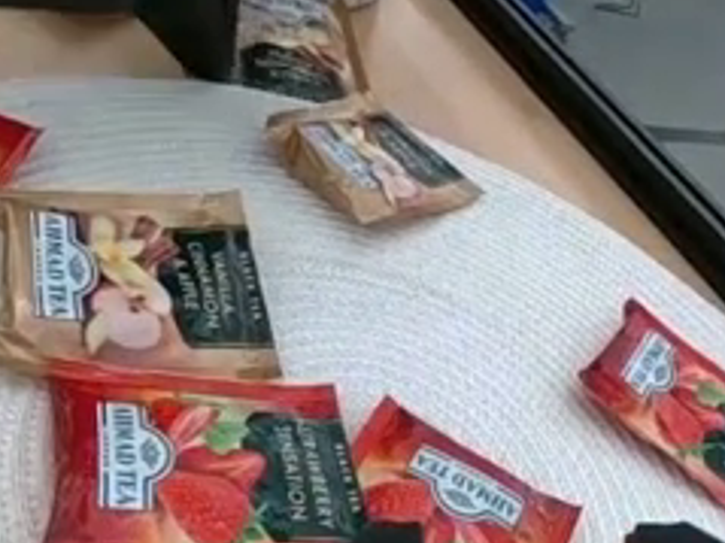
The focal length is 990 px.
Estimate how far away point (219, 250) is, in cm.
28.8
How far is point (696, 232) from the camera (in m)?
0.420
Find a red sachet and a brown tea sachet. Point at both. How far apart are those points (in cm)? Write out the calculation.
Red sachet: at (656, 383), depth: about 33.4 cm
Brown tea sachet: at (131, 265), depth: about 27.1 cm
Difference across the image: about 16.3 cm
Depth difference = 33.4 - 27.1 = 6.3 cm
Straight-line distance = sqrt(difference across the image^2 + depth difference^2) = sqrt(16.3^2 + 6.3^2) = 17.5 cm
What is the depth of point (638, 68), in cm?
292.1
